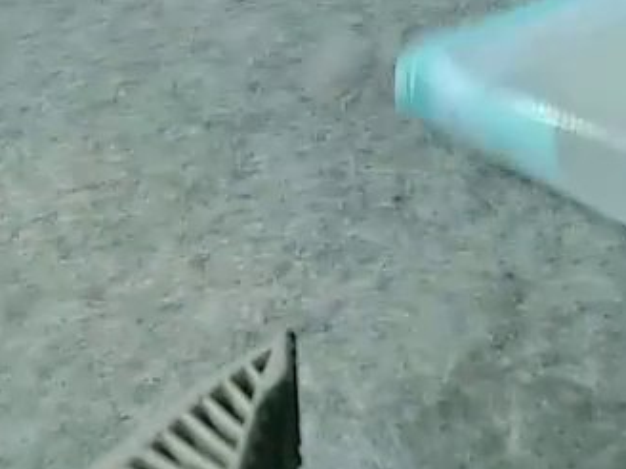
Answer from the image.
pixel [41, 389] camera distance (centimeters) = 28
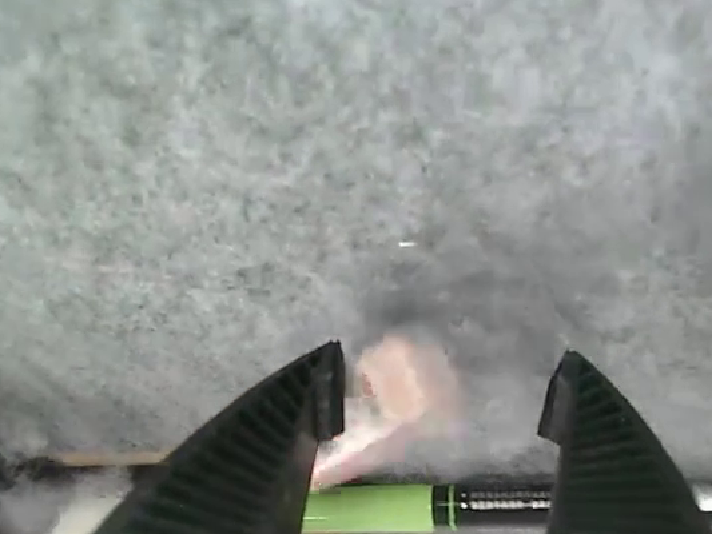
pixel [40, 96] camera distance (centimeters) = 11
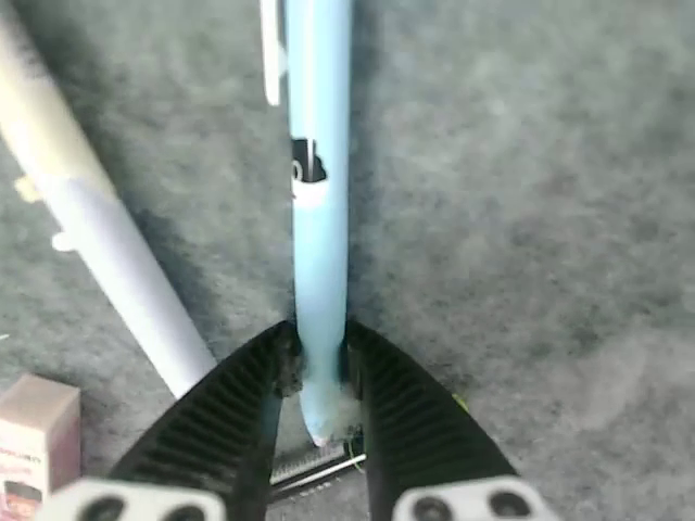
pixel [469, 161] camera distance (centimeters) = 10
